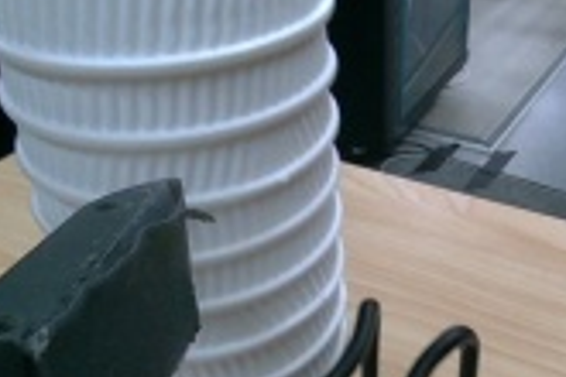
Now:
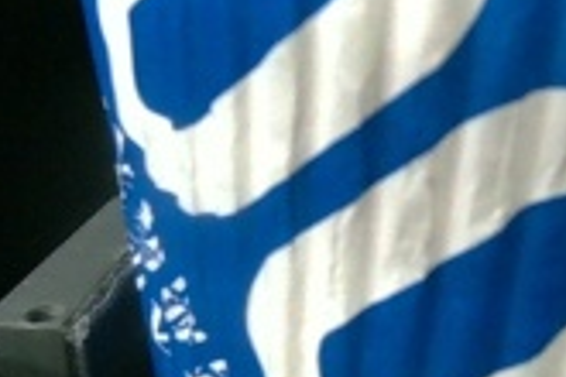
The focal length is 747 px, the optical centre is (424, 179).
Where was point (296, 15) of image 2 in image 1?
out of view
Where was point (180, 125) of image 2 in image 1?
out of view
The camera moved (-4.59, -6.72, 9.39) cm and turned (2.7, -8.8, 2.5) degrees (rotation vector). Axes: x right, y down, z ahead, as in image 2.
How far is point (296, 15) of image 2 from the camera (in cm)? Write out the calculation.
Match in image 1: out of view, so can't triangulate
Estimated depth: about 4.4 cm
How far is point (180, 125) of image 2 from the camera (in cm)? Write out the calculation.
Match in image 1: out of view, so can't triangulate
Estimated depth: about 4.9 cm
